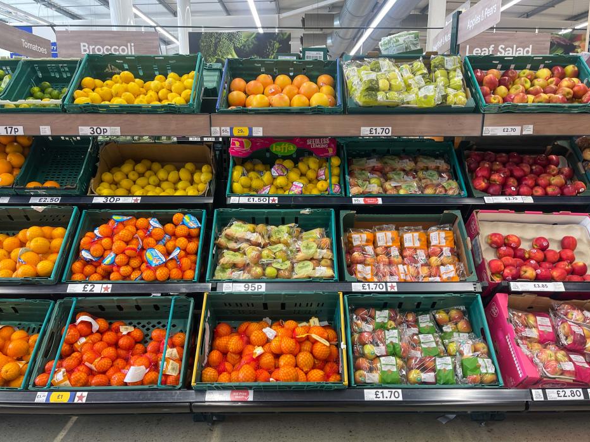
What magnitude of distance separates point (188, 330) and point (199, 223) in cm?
71

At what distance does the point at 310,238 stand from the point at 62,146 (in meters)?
2.11

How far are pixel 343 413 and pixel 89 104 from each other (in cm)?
225

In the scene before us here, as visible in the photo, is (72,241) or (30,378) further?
(72,241)

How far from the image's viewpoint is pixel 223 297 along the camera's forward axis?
6.44 feet

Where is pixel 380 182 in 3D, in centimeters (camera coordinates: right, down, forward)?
(59, -27, 235)

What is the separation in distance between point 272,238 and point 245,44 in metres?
4.62

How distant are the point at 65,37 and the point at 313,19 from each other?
12.2m

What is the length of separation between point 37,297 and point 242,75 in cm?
193

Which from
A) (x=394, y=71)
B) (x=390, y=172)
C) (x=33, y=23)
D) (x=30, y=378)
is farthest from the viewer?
(x=33, y=23)

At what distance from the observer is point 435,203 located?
7.18 ft

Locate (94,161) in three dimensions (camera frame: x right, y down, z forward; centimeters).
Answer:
(-146, -43, 243)

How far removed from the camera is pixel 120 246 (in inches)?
79.5

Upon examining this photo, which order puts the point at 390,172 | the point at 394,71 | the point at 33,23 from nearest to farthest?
1. the point at 394,71
2. the point at 390,172
3. the point at 33,23

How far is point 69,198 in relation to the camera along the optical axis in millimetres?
2214

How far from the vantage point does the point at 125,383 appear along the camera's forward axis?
1.71 m

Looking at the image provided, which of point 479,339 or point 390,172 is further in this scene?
point 390,172

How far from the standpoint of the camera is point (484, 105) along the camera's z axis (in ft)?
6.12

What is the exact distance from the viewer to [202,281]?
2.06 m

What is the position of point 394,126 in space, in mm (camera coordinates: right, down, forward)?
(552, -527, 1875)

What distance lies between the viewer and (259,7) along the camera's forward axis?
1279 cm

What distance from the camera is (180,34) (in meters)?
7.80

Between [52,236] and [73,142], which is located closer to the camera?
[52,236]
